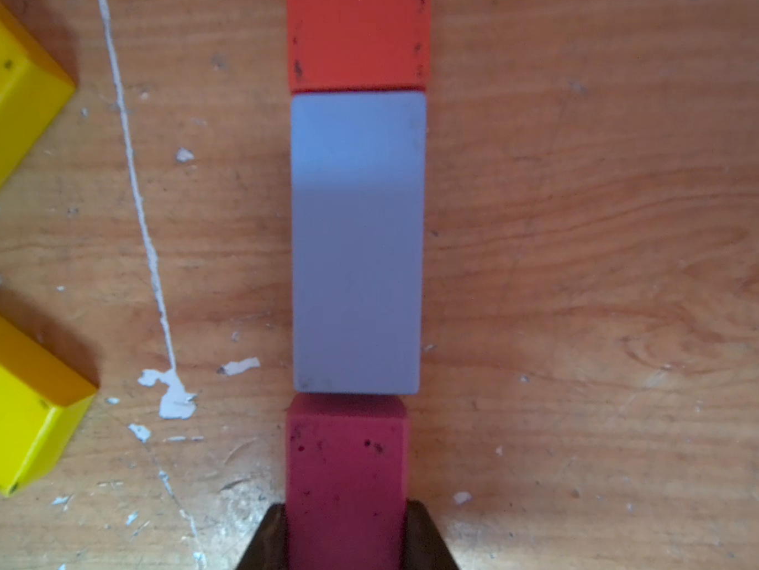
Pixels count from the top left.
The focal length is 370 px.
> Which object has the larger distance to the gripper's fingertips, the grey-purple block near (357, 240) or the red block near (359, 38)?
The red block.
> To get the magenta block near (346, 464) onto the grey-purple block near (357, 240), is the required image direction down or up?
Up.
